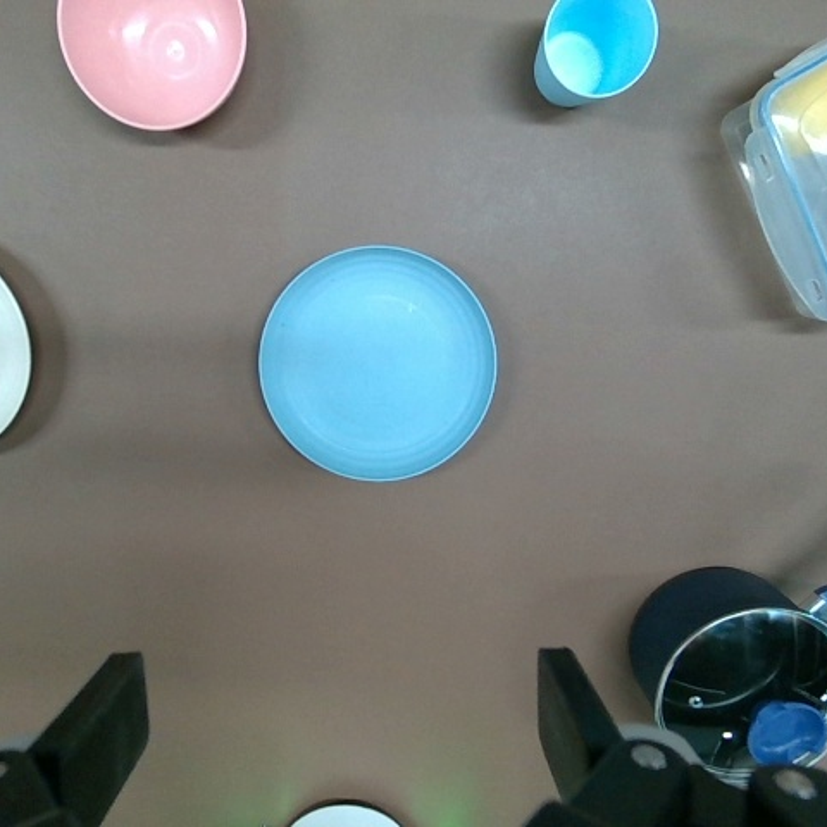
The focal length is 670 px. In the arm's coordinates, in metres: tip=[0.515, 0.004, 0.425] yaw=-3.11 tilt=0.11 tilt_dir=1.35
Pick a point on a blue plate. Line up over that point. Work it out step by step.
Blue plate: pixel (378, 364)
Going straight down, the gripper lands at: (384, 376)
Error right in the picture ≈ -0.006 m
Error up in the picture ≈ 0.010 m
Picture right, in the arm's axes = (cos(yaw), sin(yaw)) = (cos(-3.11), sin(-3.11)) = (-1.000, -0.032)
Picture up, in the arm's axes = (-sin(yaw), cos(yaw)) = (0.032, -1.000)
Move = error right · picture right + error up · picture up = -0.006 · (-1.000, -0.032) + 0.010 · (0.032, -1.000) = (0.006, -0.010) m
Target = tip + move = (0.515, 0.004) + (0.006, -0.010) = (0.521, -0.006) m
Length of the move = √(0.006² + (-0.010)²) = 0.012 m
Lined up to begin with (within 0.02 m)? 0.012 < 0.02, so yes
